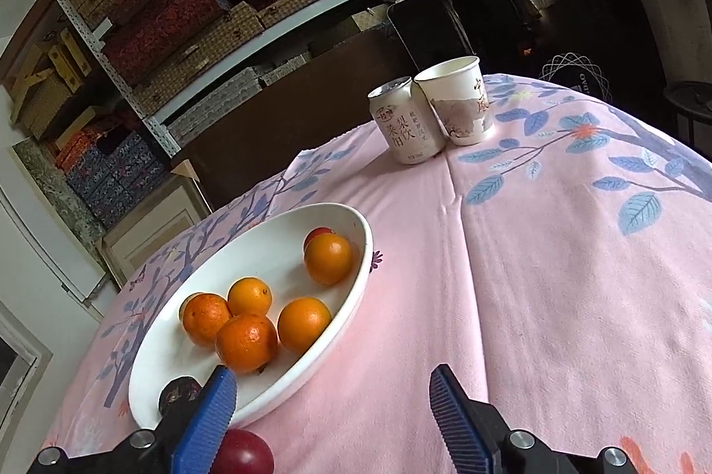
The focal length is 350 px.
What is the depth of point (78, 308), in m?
1.220
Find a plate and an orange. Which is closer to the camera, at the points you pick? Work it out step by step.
Plate: at (267, 251), depth ≈ 36.4 cm
Orange: at (305, 318), depth ≈ 20.6 cm
Comparison: 20.6 < 36.4
Closer: orange
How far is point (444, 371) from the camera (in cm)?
10.7
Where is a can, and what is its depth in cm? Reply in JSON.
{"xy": [405, 119], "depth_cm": 32.8}
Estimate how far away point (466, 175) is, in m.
0.286
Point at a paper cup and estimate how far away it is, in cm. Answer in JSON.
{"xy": [452, 86], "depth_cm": 28.3}
